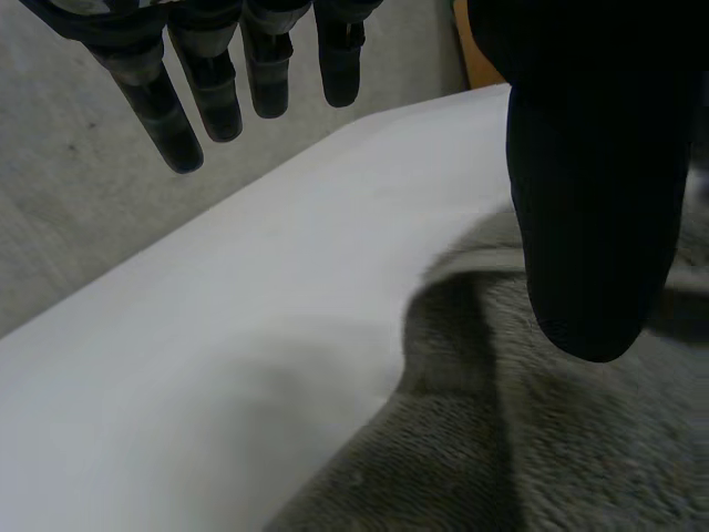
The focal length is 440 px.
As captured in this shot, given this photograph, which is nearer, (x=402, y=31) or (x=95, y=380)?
(x=95, y=380)

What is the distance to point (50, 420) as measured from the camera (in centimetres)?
31.1

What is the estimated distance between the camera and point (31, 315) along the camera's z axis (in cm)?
50.6

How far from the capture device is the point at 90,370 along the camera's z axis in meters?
0.35

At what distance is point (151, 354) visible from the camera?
1.124 feet

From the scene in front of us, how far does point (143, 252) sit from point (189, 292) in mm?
220

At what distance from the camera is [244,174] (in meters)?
0.73

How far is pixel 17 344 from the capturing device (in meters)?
0.46

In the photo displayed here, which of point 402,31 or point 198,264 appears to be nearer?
point 198,264

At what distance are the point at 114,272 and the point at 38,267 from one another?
8.1 centimetres

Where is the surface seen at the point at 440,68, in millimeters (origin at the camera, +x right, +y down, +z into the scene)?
(235, -560, 1201)

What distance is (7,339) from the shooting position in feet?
1.57

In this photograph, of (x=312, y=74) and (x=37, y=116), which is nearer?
(x=37, y=116)

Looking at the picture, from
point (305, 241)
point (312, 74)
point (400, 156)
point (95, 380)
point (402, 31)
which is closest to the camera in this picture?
point (95, 380)

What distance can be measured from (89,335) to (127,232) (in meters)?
0.21

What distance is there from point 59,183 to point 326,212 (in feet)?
1.09

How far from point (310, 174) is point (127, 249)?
0.27 meters

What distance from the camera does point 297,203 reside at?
543 mm

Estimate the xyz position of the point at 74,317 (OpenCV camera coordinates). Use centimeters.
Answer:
(-30.5, 5.2, 46.9)

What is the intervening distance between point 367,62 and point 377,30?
9.0cm

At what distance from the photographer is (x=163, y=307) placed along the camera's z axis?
0.41 metres

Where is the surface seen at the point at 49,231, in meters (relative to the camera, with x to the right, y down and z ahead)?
(-0.367, -0.046, 0.516)

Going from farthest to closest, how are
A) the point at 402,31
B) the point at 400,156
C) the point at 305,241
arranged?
the point at 402,31, the point at 400,156, the point at 305,241
